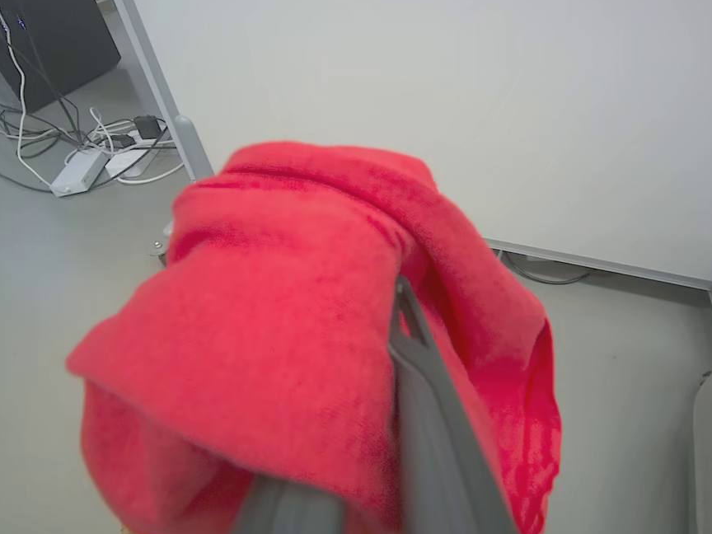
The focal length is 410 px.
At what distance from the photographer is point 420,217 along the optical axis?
0.290ft

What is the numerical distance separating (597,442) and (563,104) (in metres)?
0.439

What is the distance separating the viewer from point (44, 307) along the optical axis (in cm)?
79.6

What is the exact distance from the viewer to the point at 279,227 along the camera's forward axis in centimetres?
7.5

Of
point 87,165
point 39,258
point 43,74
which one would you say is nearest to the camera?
point 39,258

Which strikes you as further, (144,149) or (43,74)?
(43,74)

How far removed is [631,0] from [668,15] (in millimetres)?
41

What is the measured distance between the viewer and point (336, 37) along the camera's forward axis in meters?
0.543

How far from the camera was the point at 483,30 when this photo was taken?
46.4 centimetres

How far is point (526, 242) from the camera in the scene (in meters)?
0.655

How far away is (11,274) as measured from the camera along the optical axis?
2.878ft

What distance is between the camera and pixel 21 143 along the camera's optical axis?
4.278 feet

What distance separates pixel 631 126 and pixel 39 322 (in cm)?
101.9

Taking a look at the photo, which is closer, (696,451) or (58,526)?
(696,451)

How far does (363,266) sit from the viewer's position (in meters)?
0.078

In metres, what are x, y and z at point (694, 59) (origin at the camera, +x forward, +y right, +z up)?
(0.395, 0.361, 0.222)

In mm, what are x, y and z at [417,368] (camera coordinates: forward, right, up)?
(72, 11, -18)

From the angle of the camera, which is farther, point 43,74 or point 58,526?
point 43,74

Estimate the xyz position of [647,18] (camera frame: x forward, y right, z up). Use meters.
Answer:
(0.389, 0.303, 0.260)

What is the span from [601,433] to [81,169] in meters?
1.308

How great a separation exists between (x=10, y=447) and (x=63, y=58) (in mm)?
1555

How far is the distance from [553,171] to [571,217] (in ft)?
0.282

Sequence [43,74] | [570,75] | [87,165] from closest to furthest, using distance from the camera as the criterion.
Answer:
[570,75]
[87,165]
[43,74]
